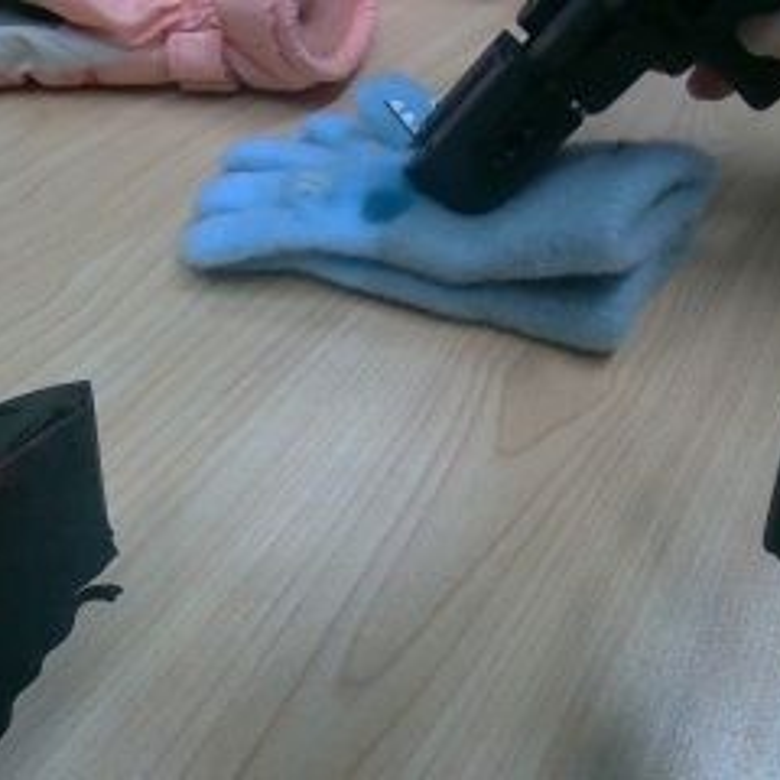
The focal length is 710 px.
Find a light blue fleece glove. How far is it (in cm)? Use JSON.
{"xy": [544, 268], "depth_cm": 16.7}
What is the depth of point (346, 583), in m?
0.13
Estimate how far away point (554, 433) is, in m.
0.16
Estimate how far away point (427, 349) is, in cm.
17.5
